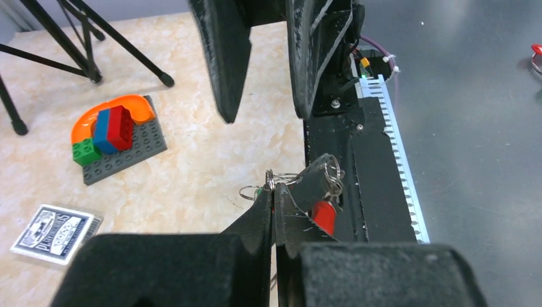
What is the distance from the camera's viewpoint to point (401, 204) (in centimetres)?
32.8

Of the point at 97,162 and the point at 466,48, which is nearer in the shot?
the point at 97,162

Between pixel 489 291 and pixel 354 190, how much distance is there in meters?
0.163

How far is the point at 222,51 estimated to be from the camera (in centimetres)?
12.6

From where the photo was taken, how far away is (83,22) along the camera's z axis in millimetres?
405

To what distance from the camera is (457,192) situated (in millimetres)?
328

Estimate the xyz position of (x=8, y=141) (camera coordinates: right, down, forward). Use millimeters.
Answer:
(-470, -22, 481)

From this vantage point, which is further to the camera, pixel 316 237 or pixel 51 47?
pixel 51 47

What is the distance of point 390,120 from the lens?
15.63 inches

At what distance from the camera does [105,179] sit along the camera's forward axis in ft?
1.344

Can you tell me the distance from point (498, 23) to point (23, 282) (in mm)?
811

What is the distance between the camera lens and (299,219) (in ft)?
0.316

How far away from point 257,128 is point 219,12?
0.985 ft

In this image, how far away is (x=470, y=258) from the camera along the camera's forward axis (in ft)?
0.949

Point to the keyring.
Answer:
(268,180)

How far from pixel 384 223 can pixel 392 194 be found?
0.127 ft

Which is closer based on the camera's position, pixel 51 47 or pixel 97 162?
pixel 97 162

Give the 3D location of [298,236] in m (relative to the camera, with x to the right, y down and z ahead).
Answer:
(0.007, 0.024, 0.080)
